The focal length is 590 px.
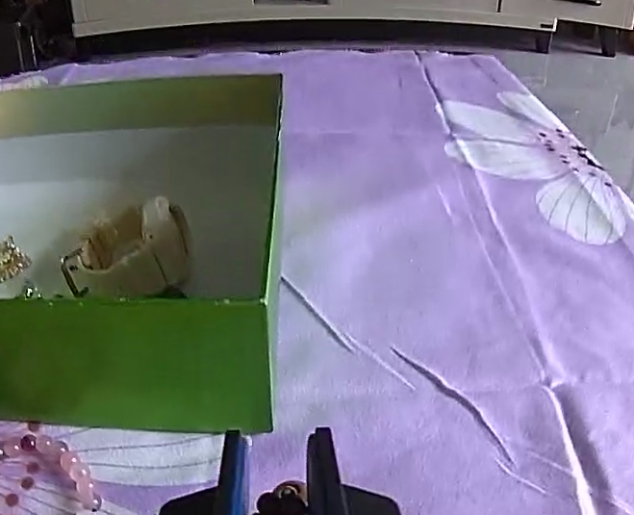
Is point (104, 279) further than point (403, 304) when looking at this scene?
No

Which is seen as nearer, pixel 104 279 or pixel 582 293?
pixel 104 279

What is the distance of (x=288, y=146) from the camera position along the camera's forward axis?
16.93 inches

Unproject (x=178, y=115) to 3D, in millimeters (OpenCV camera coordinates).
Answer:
(-88, -91, 365)

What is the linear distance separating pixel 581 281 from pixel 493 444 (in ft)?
0.436

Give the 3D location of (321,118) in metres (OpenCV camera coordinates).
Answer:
(0.005, -0.112, 0.471)

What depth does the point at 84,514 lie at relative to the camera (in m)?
0.198

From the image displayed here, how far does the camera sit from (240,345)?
0.201 m

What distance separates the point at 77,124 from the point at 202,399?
0.765ft

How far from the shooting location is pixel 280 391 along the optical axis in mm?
256

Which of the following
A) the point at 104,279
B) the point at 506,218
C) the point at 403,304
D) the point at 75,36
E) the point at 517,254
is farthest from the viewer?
the point at 75,36

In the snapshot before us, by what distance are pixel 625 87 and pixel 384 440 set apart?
7.043 feet

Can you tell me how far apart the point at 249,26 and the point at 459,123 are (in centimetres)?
162.7

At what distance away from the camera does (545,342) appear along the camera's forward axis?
282 mm

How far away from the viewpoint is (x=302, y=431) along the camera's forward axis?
0.239m

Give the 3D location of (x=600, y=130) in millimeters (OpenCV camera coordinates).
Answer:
(850, -388, 1605)

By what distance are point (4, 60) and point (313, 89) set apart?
5.065ft

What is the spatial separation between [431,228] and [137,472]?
22.0cm

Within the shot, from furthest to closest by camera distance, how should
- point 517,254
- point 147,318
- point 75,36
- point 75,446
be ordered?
point 75,36, point 517,254, point 75,446, point 147,318

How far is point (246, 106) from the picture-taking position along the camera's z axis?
36.2 centimetres

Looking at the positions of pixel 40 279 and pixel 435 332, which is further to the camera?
pixel 40 279

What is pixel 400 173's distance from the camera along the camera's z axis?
0.405 meters

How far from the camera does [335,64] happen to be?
0.576 meters
